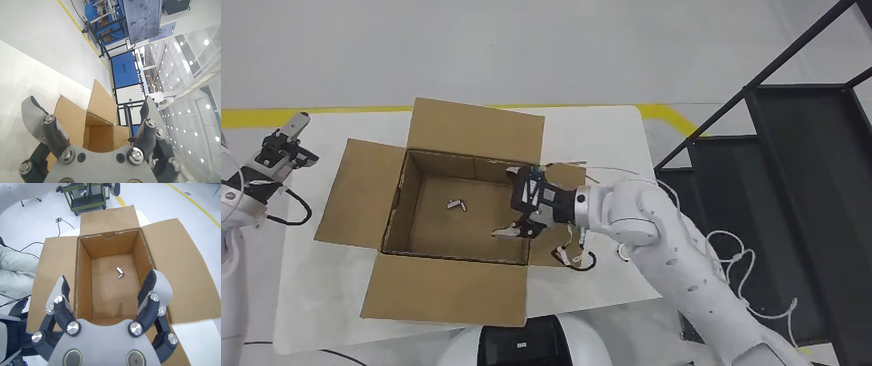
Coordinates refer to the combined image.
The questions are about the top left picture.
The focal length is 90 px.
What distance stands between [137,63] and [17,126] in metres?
3.705

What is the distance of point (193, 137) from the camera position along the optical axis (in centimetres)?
427.2

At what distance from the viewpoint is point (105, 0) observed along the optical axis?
262.1cm

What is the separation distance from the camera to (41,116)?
0.075 m

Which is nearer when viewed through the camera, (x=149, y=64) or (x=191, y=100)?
(x=191, y=100)

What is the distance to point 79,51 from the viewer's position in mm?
1814

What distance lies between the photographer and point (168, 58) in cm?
483.3

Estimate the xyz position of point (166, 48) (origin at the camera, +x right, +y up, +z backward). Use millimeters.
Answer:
(2785, 2109, -4653)

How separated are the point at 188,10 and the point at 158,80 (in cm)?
355.0

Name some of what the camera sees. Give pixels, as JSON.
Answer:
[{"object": "box", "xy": [99, 131]}]

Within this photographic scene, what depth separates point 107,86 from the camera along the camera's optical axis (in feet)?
9.746

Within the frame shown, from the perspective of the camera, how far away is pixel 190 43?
11.541 ft

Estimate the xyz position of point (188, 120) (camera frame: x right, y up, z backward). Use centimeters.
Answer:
(377.9, -138.5, -454.4)

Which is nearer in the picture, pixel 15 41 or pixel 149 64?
pixel 15 41

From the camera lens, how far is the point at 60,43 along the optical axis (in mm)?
1331

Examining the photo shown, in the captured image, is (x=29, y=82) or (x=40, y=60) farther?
(x=40, y=60)

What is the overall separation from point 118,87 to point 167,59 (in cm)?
332.6

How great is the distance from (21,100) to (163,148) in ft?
1.146
